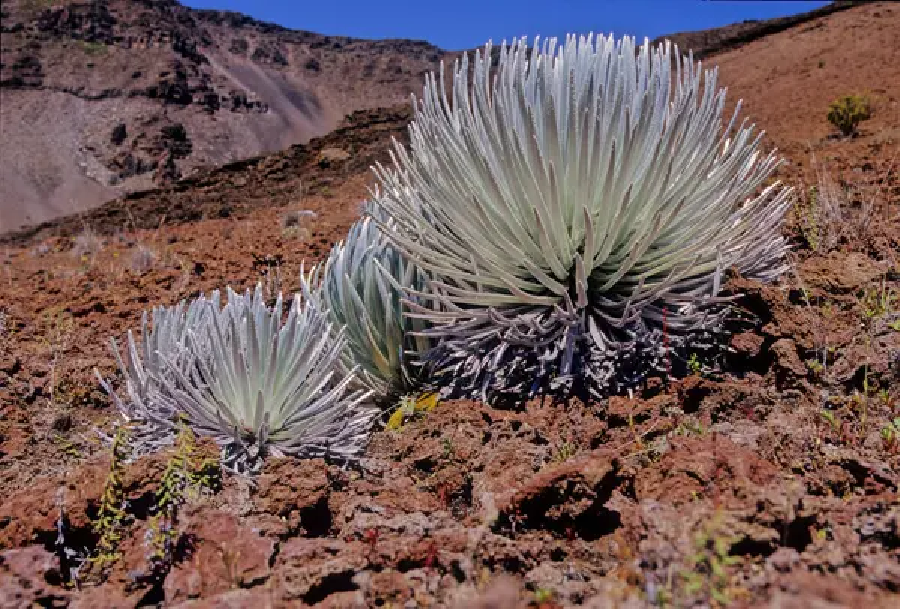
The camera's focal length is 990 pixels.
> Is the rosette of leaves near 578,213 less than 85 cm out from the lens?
No.
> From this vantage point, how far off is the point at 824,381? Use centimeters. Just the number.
128.1
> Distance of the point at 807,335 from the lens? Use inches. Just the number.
53.0
